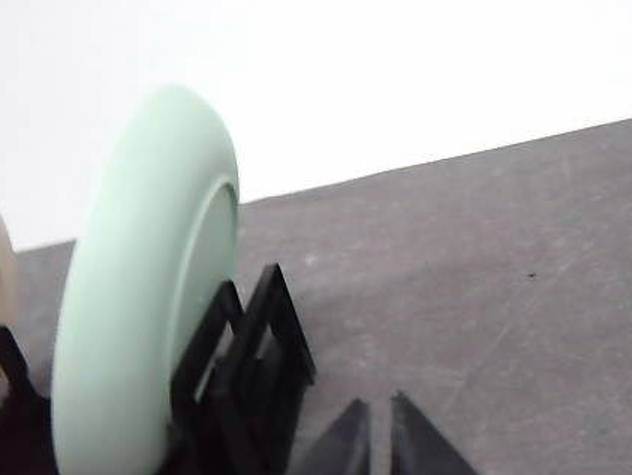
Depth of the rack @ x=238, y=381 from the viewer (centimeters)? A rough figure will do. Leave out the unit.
30
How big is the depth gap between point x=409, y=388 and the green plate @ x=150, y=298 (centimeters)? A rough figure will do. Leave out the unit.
12
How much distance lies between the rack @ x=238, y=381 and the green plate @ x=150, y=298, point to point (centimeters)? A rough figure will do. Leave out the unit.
6
